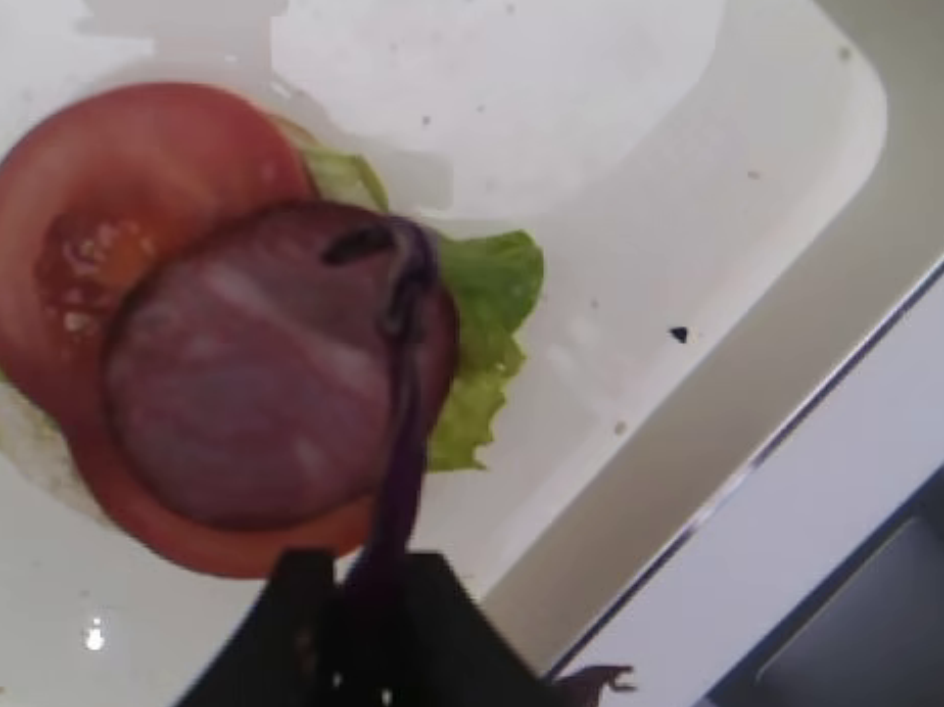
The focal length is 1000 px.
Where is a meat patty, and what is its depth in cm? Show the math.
Pixel: (256, 385)
Edges: (243, 530), (252, 218)
Span in the image = sqrt((252 - 243)^2 + (530 - 218)^2) = 312 px
Physical span: about 5.4 cm
Depth = focal length * physical span / span in the image = 1000 * 5.4 / 312 = 17.3 cm
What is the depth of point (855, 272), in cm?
20.2
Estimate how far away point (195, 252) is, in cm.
16.0
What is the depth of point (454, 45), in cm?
18.6
